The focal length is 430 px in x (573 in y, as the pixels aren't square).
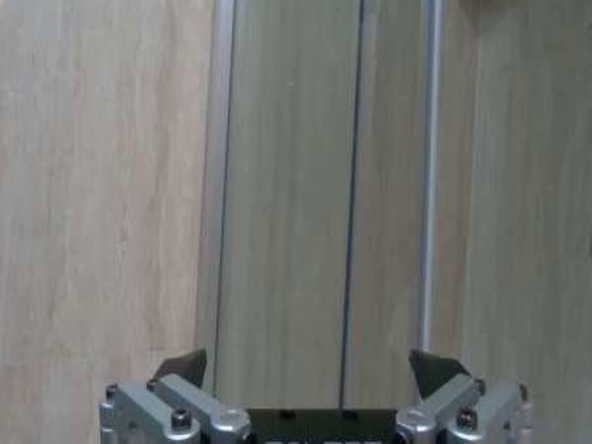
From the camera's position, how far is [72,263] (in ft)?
2.386

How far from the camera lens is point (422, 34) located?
1.633 ft

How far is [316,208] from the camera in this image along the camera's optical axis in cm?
59.9

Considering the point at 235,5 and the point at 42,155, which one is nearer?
the point at 42,155

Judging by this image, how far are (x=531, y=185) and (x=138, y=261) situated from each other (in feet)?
3.418

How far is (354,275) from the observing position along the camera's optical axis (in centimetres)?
53.8

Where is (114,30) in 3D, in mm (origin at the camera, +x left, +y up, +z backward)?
(321, 254, -751)

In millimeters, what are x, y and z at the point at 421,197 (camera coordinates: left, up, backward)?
(-142, 22, -491)

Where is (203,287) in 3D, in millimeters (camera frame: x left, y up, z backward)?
(181, -95, -837)

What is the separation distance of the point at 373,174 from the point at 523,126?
2.981ft

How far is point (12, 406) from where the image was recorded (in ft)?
2.259

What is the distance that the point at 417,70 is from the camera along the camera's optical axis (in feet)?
1.637

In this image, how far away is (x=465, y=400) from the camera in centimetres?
15.7

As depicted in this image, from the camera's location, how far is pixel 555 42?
1171 millimetres

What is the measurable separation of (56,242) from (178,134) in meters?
0.258

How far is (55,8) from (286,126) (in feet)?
1.347

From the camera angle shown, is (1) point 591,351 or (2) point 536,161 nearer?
(1) point 591,351

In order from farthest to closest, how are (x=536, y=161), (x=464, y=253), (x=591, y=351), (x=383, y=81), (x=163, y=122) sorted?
1. (x=464, y=253)
2. (x=536, y=161)
3. (x=591, y=351)
4. (x=163, y=122)
5. (x=383, y=81)

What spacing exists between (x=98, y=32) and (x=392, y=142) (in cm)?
53.7

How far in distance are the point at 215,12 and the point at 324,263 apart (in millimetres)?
484

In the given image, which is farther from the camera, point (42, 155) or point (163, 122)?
point (163, 122)

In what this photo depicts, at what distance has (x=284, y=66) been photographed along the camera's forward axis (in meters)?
0.695

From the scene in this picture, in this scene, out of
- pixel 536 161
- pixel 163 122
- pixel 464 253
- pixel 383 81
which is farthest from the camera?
pixel 464 253
